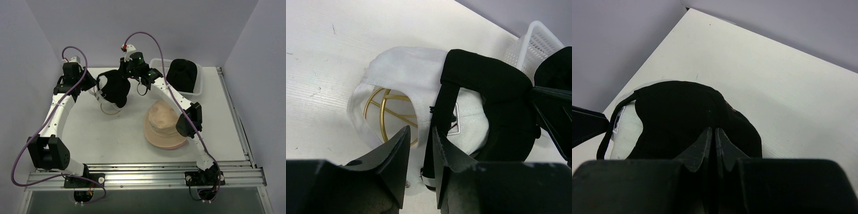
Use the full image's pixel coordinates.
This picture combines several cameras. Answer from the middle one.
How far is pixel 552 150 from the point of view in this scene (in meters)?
0.64

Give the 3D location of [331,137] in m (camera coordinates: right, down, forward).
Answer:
(-0.184, 0.054, 0.329)

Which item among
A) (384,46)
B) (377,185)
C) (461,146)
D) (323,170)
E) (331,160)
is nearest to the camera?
(323,170)

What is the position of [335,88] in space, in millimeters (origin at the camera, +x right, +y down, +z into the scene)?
(-178, -39, 334)

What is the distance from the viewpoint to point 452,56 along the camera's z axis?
6.82 inches

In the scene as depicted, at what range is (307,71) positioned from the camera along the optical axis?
1.032 feet

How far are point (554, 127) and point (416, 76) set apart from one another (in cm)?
15.2

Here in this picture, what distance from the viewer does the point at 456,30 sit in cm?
46.1

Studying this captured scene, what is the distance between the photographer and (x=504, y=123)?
172 mm

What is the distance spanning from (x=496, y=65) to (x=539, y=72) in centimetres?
42.7

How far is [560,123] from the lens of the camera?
0.577ft

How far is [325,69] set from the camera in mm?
328

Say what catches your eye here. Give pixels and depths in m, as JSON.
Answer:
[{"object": "white cap", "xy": [406, 67], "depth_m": 0.174}]

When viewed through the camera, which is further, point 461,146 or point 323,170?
point 461,146

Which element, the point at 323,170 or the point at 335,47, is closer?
the point at 323,170

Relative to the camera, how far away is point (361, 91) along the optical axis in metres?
0.18

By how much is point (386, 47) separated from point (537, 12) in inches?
15.98

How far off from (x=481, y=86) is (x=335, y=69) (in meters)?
0.29
